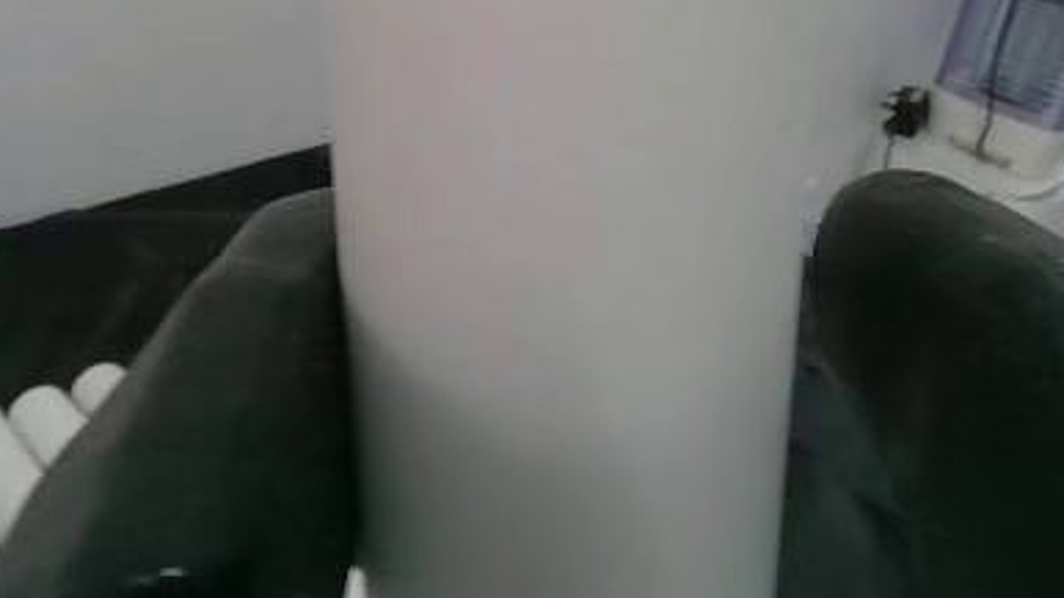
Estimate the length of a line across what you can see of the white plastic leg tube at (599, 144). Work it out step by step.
Real size ≈ 3.2 cm
Endpoints: (337, 150), (803, 141)
Size in pixels = sqrt((803 - 337)^2 + (150 - 141)^2) = 466 px
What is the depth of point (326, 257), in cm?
8.1
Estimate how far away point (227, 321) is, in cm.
7.4
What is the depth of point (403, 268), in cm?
7.3
